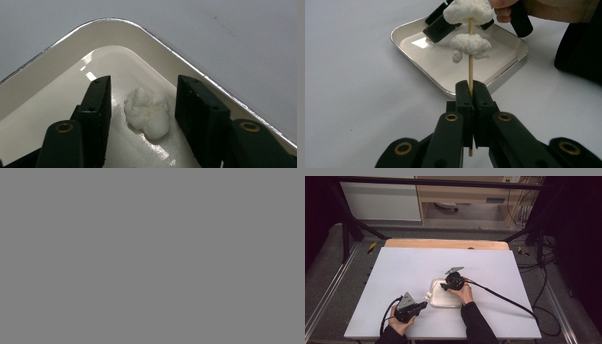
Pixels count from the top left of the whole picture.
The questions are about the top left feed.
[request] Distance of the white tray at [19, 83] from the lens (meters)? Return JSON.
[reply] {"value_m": 0.111}
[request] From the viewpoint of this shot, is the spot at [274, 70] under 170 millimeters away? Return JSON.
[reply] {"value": true}
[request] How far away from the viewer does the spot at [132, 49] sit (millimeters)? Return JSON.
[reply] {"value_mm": 129}
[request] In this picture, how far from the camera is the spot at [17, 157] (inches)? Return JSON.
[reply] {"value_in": 4.0}
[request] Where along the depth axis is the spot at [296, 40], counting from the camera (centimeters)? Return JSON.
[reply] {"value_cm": 13.5}
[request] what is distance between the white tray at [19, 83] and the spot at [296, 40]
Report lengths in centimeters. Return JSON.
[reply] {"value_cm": 16.6}
